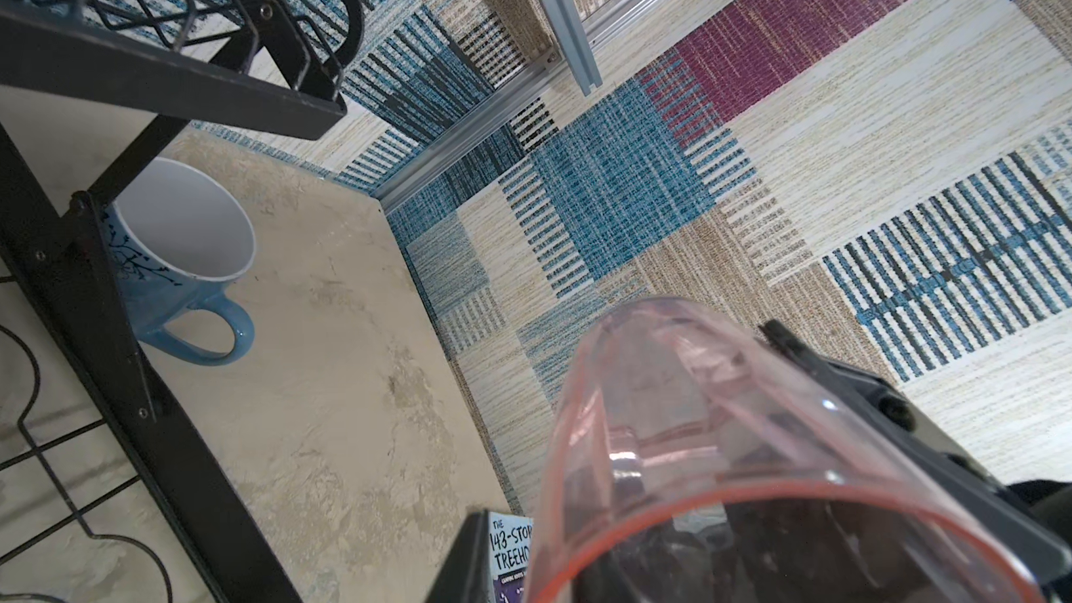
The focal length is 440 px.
> xyz of the blue mug relative to the camera, in meters, axes x right, y down, z forward.
[-0.196, -0.007, 0.241]
